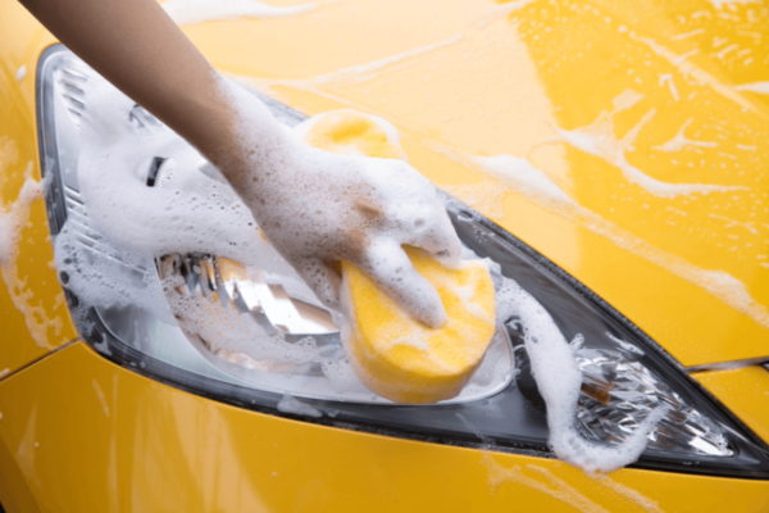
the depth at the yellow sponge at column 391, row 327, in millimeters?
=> About 412 millimeters.
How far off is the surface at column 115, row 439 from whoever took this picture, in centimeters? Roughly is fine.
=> About 48 centimeters.
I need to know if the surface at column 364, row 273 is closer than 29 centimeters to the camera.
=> No.
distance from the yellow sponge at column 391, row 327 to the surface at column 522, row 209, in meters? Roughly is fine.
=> About 0.14 meters.
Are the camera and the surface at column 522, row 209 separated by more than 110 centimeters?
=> No.
